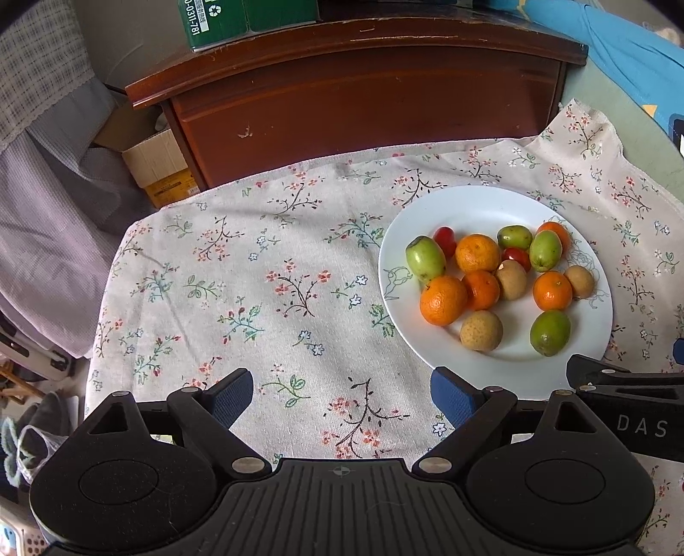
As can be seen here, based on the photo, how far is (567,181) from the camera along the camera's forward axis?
0.967 ft

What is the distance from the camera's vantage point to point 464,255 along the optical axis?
221 millimetres

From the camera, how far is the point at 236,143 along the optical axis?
11.22 inches

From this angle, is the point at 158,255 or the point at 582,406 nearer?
the point at 582,406

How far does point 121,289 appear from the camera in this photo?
0.893 feet

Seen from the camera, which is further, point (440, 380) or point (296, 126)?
point (296, 126)

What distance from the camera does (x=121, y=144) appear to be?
37.1 centimetres

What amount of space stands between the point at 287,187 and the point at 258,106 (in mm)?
92

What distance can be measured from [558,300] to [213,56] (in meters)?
0.332

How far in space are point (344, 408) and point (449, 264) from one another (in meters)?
0.132

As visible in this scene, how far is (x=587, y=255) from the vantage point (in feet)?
0.736

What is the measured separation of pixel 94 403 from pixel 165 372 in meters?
0.083

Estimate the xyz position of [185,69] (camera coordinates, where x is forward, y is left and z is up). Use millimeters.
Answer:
(196, 134, 191)

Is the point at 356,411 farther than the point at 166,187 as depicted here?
No

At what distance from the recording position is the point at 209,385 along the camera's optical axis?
0.215 meters

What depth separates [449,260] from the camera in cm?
23.7

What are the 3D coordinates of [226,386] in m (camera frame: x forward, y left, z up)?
(0.111, 0.044, -0.034)

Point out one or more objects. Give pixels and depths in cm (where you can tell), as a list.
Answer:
- white plate (478, 205): 27.1 cm
- floral cloth (256, 278): 26.3 cm
- green box (240, 16)
- brown wooden cabinet (364, 99): 27.1 cm
- cardboard box (157, 167): 39.0 cm
